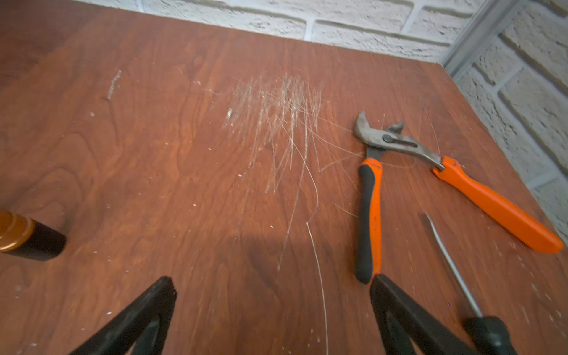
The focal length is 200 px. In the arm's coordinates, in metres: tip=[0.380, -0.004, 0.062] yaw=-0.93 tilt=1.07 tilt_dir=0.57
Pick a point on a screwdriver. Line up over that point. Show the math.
Screwdriver: pixel (488, 332)
Where the gripper would land: (266, 299)
Error right in the image ≈ 0.149 m
Error up in the image ≈ -0.015 m
Image right, in the arm's axes = (cos(yaw), sin(yaw)) = (cos(-0.93), sin(-0.93)) = (0.598, -0.802)
Image up, in the arm's axes = (-sin(yaw), cos(yaw)) = (0.802, 0.598)
Move = error right × image right + error up × image up = 0.149 × (0.598, -0.802) + (-0.015) × (0.802, 0.598) = (0.077, -0.128) m
Goal = tip + move = (0.380, -0.004) + (0.077, -0.128) = (0.457, -0.132) m
Distance to move = √(0.077² + (-0.128)²) = 0.149 m
Lined up to begin with (within 0.02 m)? 0.149 ≥ 0.02, so no
